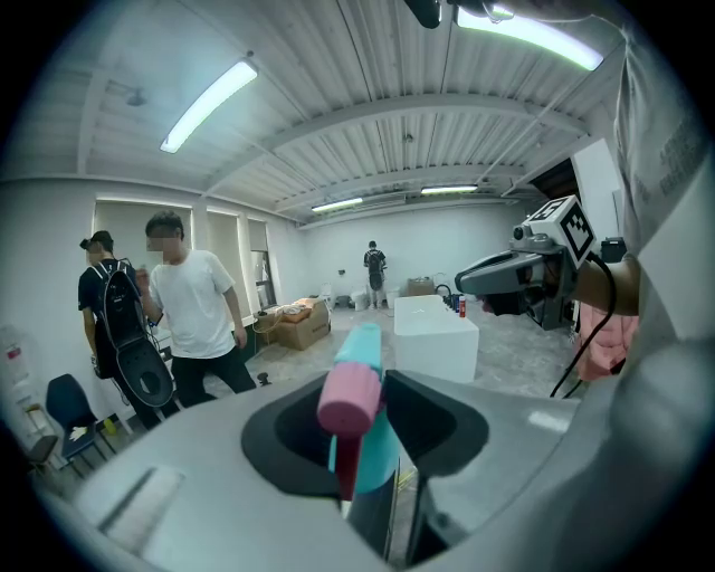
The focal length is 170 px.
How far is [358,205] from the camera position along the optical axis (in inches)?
158.19

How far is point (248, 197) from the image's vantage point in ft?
8.979

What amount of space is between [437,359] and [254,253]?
13.271 feet

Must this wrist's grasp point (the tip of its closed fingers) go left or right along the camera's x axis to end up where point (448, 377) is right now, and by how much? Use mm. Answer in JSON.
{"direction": "right", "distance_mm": 819}

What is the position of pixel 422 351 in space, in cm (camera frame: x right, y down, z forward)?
(55.4, 56.2, 135.9)

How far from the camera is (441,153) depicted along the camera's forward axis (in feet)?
7.012

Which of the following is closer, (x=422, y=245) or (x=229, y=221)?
(x=229, y=221)

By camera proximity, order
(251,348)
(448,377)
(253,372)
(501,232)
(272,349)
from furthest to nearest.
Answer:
(501,232) > (272,349) > (251,348) > (253,372) > (448,377)

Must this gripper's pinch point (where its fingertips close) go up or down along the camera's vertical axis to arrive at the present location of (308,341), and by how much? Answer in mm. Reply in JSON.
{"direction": "down", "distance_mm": 807}

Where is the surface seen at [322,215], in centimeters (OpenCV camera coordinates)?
(-106.8, -209.4, 461.4)

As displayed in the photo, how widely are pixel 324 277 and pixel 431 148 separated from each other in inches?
163.37

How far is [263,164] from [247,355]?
2.860 m

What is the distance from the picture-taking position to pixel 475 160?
7.251 ft

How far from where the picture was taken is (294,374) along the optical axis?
5.957 ft

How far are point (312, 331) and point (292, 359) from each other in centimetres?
57.2

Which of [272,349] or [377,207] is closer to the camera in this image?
[272,349]

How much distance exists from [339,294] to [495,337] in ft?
13.192

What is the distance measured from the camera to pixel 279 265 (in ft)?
13.134

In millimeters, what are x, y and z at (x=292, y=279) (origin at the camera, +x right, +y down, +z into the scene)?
(-1823, -192, 4401)

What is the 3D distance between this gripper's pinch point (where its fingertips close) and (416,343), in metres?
1.407

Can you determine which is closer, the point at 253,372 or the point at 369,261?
the point at 253,372

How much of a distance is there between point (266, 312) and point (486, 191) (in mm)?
5636

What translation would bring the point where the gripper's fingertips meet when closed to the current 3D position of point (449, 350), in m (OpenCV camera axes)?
(0.777, 0.497, 1.198)

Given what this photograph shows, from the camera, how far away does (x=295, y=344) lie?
241.4 centimetres

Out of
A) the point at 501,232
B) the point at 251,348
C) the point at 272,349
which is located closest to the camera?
the point at 251,348

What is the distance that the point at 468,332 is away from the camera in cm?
125.7

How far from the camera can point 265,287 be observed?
3835 mm
